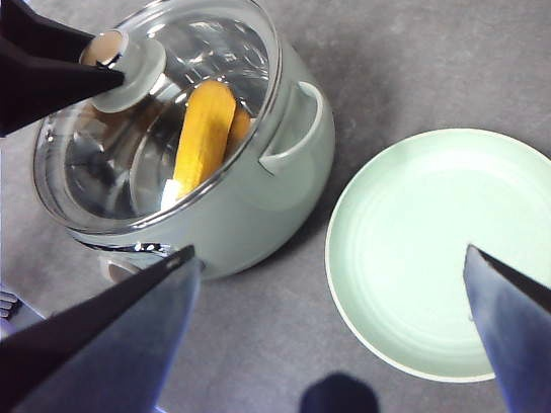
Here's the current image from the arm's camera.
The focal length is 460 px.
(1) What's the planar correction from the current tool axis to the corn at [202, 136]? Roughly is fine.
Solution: You'd move 0.12 metres to the left and 0.05 metres down.
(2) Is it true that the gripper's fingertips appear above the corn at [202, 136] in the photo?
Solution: No.
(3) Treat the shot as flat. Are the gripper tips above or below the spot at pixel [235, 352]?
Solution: In the shot, the gripper tips are above the spot at pixel [235, 352].
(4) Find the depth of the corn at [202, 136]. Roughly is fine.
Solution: 0.41 metres or so.
